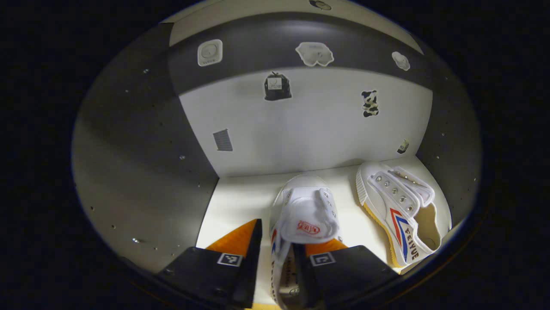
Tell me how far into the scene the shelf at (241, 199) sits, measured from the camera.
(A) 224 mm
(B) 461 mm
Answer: (A) 224 mm
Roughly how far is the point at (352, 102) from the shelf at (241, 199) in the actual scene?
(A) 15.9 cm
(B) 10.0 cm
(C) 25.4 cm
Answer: (C) 25.4 cm
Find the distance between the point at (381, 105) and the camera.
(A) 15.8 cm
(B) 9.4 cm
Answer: (A) 15.8 cm
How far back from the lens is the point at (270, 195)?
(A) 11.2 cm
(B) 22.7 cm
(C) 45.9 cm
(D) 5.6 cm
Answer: (B) 22.7 cm
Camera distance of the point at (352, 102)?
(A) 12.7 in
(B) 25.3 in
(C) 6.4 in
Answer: (C) 6.4 in
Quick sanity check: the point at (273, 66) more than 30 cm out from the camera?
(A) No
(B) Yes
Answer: (A) No
